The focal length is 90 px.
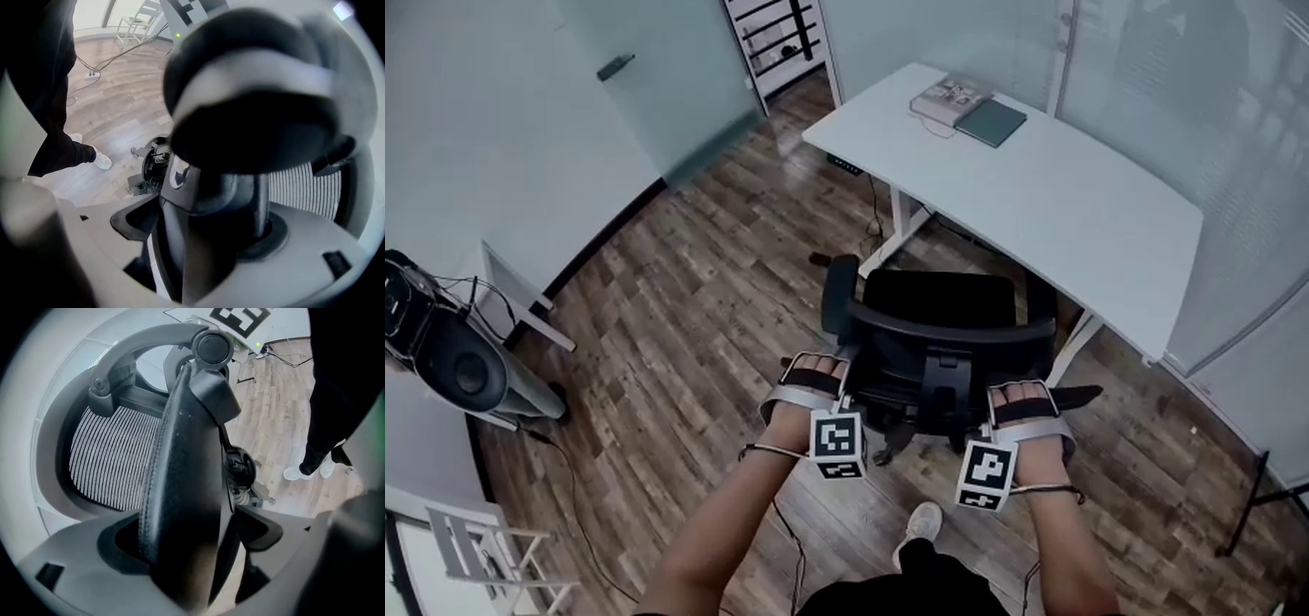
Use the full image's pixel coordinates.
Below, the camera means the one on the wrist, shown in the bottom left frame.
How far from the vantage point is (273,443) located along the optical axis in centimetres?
75.7

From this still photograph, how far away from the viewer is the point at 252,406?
102.7 centimetres

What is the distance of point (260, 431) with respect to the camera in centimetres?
89.5

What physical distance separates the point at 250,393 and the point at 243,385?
30.0cm

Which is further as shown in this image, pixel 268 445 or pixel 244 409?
pixel 244 409

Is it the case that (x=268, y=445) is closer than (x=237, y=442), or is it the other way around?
(x=268, y=445)

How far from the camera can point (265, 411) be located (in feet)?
2.862

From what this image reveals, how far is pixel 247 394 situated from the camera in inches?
43.99

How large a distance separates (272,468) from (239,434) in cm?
59.4

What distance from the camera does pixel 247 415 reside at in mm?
1061

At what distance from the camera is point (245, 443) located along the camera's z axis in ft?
3.301

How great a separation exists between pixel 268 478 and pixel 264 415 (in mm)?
766

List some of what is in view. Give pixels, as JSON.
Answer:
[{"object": "mesh backrest", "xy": [114, 459]}]

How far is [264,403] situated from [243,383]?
71.4cm

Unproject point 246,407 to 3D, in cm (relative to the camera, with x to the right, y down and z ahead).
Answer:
(78.5, -79.8, 110.1)

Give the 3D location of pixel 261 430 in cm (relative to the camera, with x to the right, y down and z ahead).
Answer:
(79.9, -37.0, 88.9)

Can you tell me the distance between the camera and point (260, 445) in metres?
0.863
